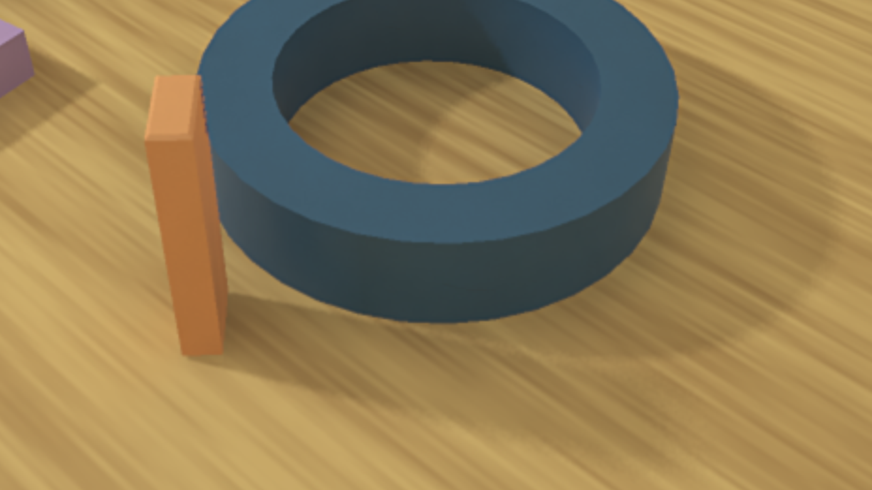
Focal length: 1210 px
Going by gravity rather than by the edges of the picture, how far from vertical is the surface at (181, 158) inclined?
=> 0 deg
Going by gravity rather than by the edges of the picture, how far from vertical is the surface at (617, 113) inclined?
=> 90 deg
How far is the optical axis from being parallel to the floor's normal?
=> 45 deg
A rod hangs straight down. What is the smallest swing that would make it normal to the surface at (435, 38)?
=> 90 deg
